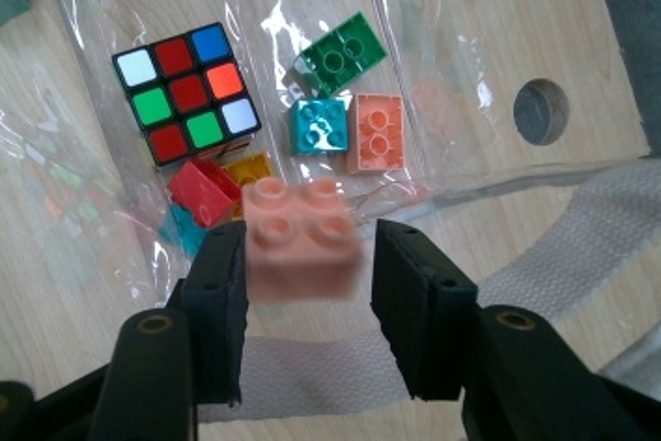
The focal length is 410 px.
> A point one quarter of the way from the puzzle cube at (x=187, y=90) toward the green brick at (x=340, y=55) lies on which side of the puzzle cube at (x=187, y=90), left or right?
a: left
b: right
b: right
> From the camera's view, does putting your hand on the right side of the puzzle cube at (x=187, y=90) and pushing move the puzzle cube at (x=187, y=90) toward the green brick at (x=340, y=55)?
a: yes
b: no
b: no
